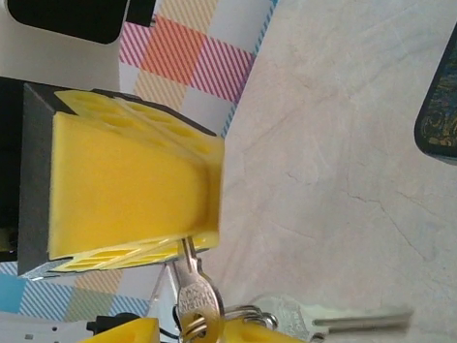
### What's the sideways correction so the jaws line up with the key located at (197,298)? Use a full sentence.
Lining my fingers up with the key located at (197,298) takes a sideways move of 0.002 m right.

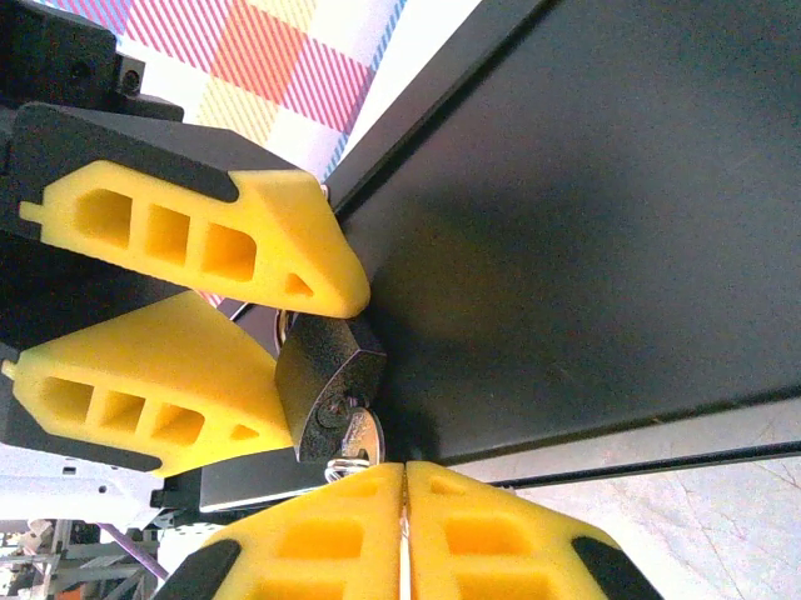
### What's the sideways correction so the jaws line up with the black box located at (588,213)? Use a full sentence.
Lining my fingers up with the black box located at (588,213) takes a sideways move of 0.026 m right.

